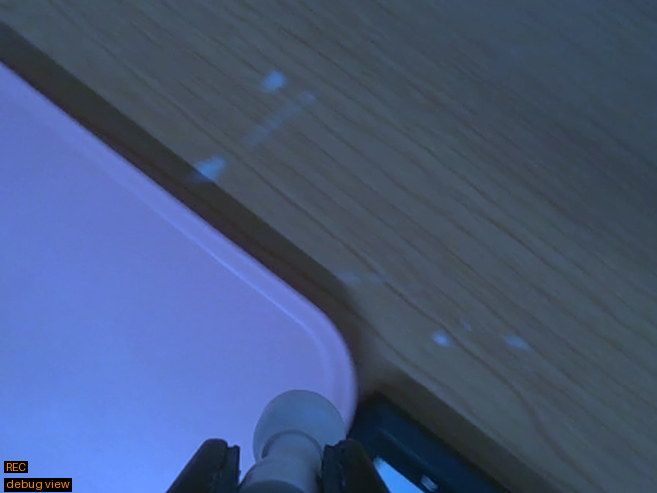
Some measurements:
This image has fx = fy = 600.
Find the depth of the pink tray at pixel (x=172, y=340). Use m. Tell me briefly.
In this image, the depth of the pink tray at pixel (x=172, y=340) is roughly 0.210 m.

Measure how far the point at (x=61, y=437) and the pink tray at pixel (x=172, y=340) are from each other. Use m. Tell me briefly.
The distance from the point at (x=61, y=437) to the pink tray at pixel (x=172, y=340) is 0.058 m.

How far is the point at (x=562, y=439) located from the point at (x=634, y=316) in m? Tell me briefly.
Straight-line distance, the point at (x=562, y=439) to the point at (x=634, y=316): 0.048 m.

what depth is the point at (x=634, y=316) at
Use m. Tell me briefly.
Relative to the camera, the point at (x=634, y=316) sits at a depth of 0.205 m.

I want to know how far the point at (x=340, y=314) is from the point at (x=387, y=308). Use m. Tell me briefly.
Measured point to point, the point at (x=340, y=314) and the point at (x=387, y=308) are 0.016 m apart.

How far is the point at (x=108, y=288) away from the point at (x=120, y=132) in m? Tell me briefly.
The point at (x=108, y=288) and the point at (x=120, y=132) sit about 0.057 m from each other.

